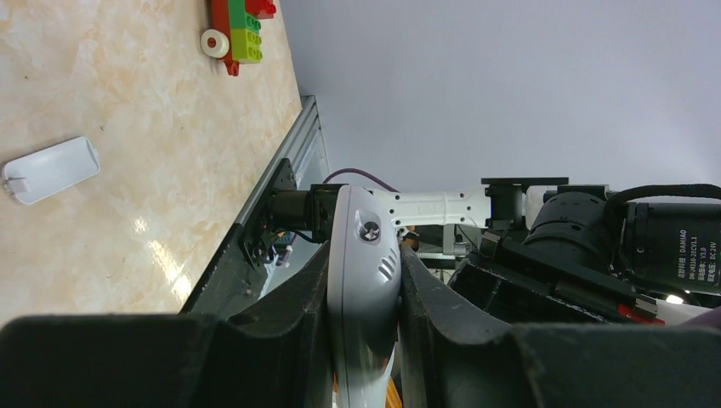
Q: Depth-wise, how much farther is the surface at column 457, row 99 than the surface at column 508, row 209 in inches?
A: 7.2 in
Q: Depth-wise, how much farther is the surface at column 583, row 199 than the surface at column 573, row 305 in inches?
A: 3.7 in
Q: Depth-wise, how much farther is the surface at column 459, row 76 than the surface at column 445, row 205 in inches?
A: 6.5 in
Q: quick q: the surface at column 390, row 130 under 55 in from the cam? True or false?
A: True
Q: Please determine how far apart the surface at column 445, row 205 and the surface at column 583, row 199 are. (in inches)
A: 10.5 in
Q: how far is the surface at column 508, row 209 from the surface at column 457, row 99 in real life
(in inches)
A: 11.3 in
